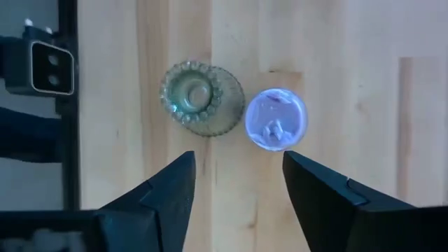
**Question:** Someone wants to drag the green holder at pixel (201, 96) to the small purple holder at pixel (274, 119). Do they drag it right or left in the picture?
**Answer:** Right.

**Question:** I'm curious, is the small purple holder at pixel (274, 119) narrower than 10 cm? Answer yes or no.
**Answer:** Yes.

